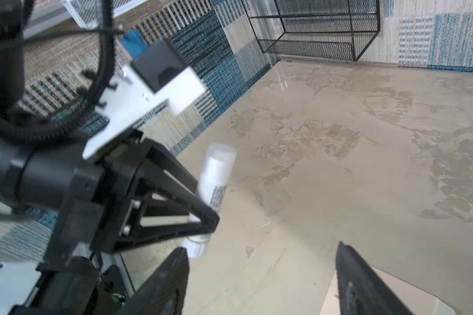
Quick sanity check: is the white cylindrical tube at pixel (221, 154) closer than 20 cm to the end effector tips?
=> yes
